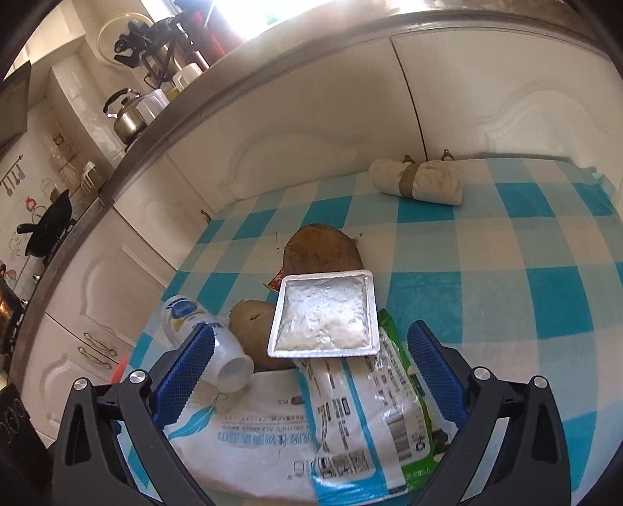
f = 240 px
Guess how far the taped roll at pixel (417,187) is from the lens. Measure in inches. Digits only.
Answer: 8.1
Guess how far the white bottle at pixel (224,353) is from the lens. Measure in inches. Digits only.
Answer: 5.0
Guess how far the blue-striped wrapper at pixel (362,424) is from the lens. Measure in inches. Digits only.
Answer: 3.8
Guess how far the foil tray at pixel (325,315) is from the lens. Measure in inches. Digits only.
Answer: 5.6
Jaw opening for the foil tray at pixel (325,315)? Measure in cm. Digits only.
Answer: 6.3
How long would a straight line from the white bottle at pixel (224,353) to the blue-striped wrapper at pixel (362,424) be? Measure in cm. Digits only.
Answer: 8.8
